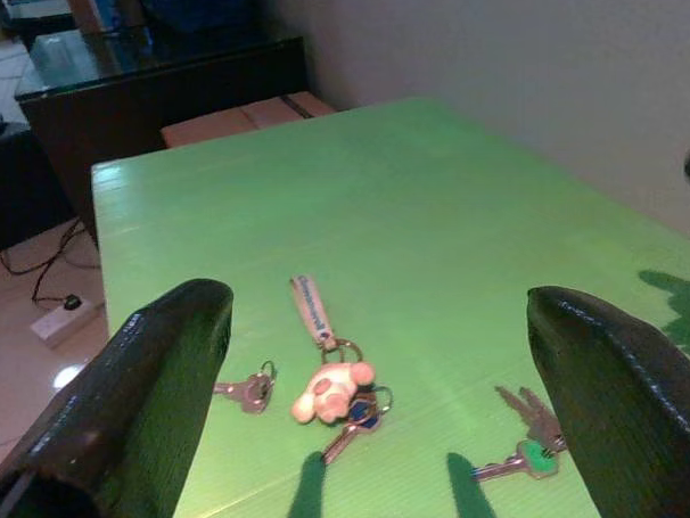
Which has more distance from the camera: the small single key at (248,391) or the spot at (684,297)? The spot at (684,297) is more distant.
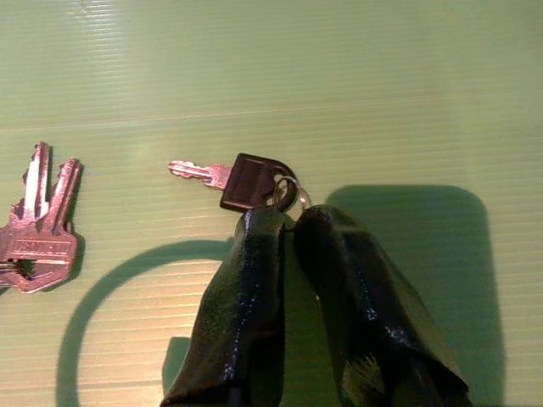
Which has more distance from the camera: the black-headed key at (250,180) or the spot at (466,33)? The spot at (466,33) is more distant.
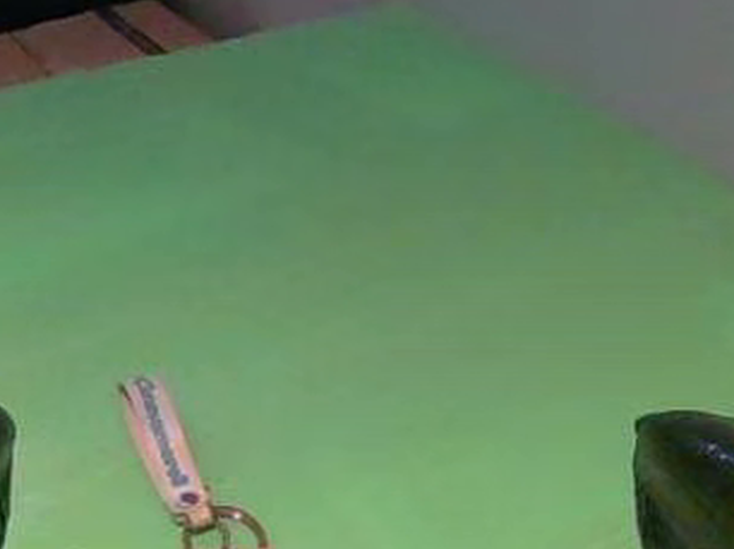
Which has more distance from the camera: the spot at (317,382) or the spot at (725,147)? The spot at (725,147) is more distant.
